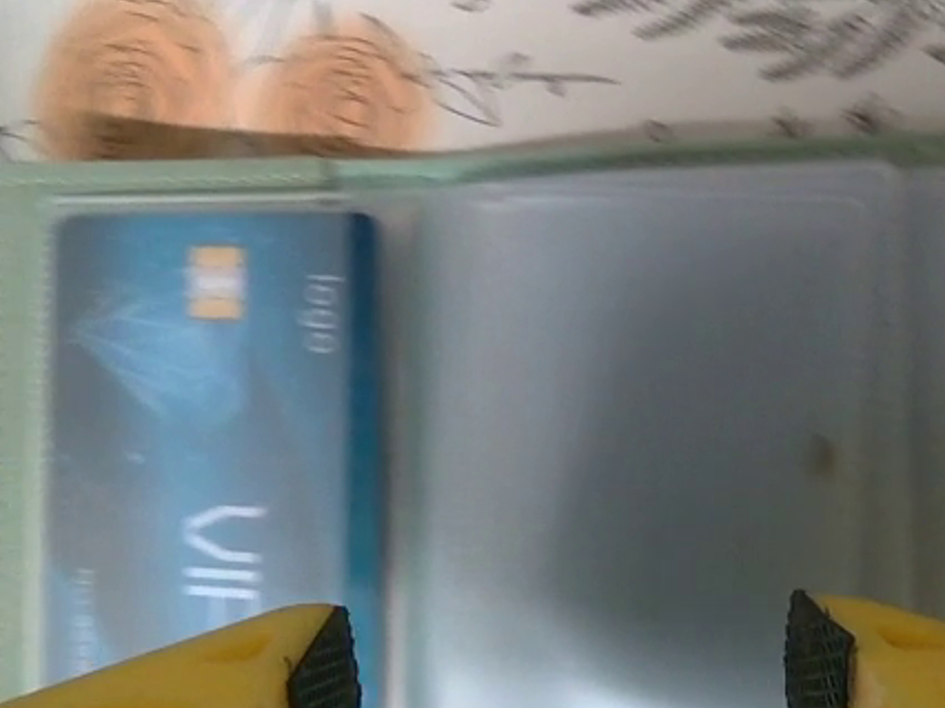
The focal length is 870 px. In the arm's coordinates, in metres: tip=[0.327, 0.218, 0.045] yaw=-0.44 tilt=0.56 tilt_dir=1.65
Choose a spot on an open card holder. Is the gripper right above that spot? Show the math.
Open card holder: pixel (513, 467)
Where the gripper would land: (620, 586)
Offset right in the picture ≈ -0.015 m
Offset up in the picture ≈ 0.015 m
Picture right, in the arm's axes = (cos(yaw), sin(yaw)) = (cos(-0.44), sin(-0.44)) = (0.905, -0.426)
Picture up, in the arm's axes = (-sin(yaw), cos(yaw)) = (0.426, 0.905)
Move = offset right × picture right + offset up × picture up = -0.015 × (0.905, -0.426) + 0.015 × (0.426, 0.905) = (-0.007, 0.020) m
Goal = tip + move = (0.327, 0.218) + (-0.007, 0.020) = (0.320, 0.238) m
Distance to move = √((-0.007)² + 0.020²) = 0.021 m
Lined up (within 0.02 m)? 0.021 ≥ 0.02, so no
